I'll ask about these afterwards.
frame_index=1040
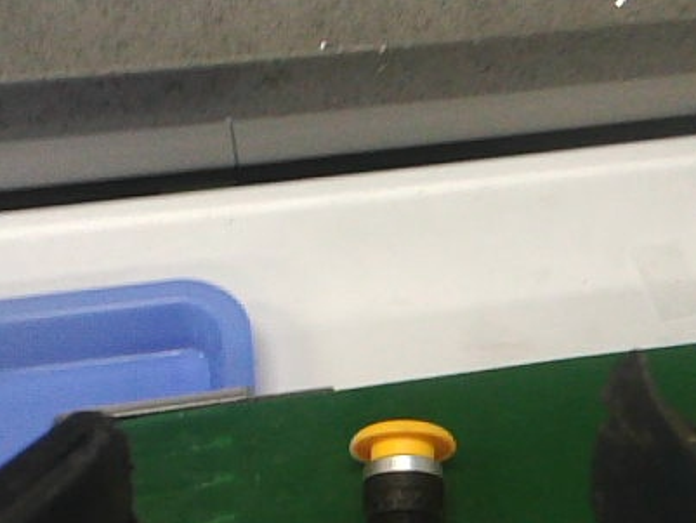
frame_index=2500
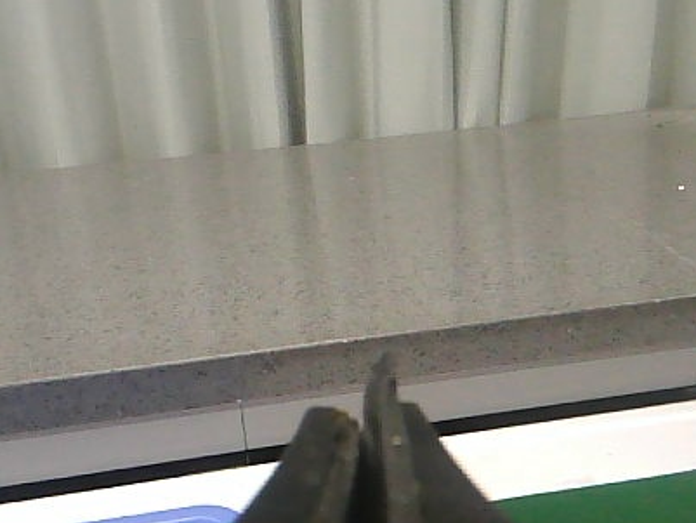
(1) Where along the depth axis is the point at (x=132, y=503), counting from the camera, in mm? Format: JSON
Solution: {"result_mm": 610}
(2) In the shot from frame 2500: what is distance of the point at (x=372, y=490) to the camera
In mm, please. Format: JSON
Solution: {"result_mm": 109}
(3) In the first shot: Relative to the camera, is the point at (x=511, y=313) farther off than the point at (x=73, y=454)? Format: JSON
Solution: {"result": true}
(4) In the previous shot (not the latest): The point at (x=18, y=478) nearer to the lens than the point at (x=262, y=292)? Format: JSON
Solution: {"result": true}
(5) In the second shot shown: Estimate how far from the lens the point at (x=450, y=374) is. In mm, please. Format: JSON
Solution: {"result_mm": 634}
